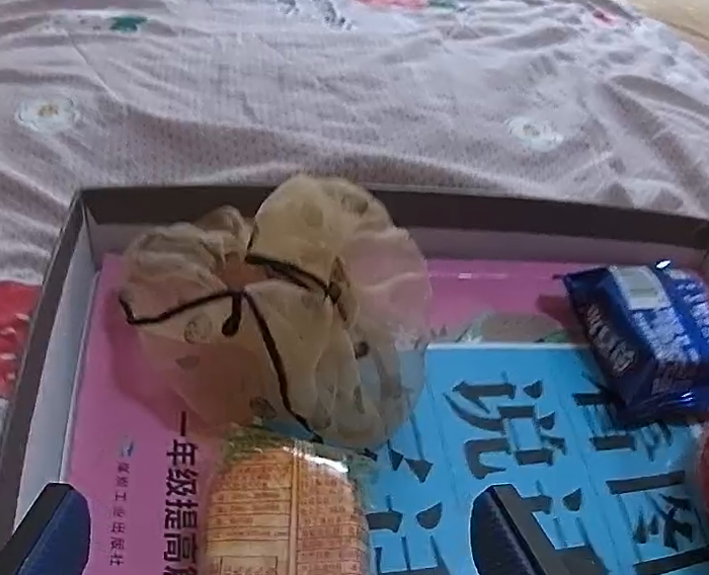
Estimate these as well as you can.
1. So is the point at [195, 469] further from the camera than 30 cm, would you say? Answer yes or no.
no
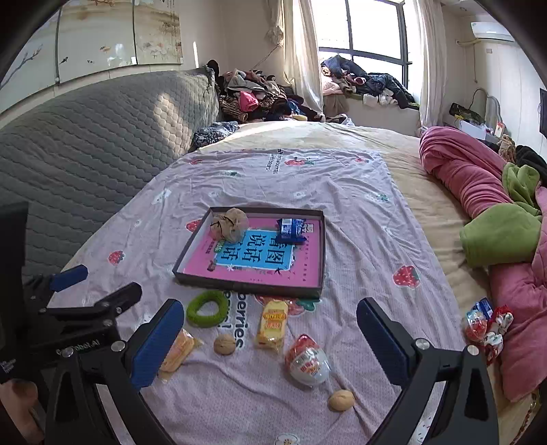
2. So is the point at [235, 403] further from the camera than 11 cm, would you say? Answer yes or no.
yes
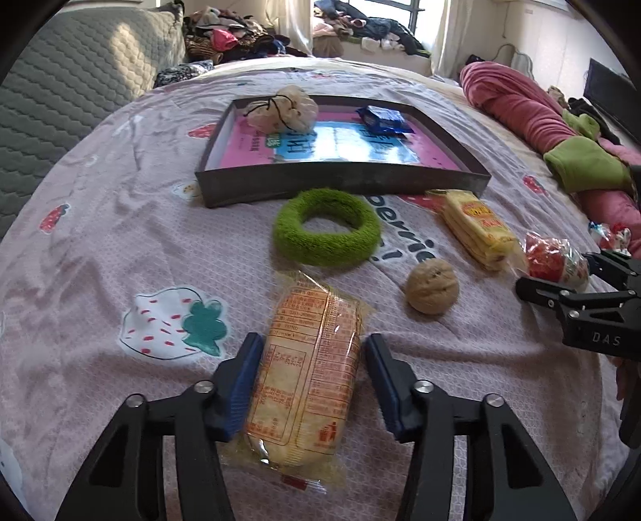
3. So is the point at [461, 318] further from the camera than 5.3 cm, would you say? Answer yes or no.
yes
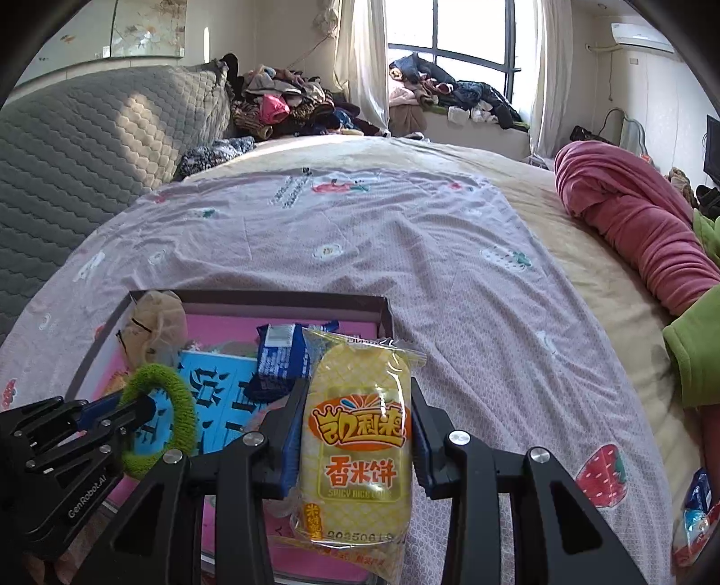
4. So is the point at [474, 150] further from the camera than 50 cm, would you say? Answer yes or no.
yes
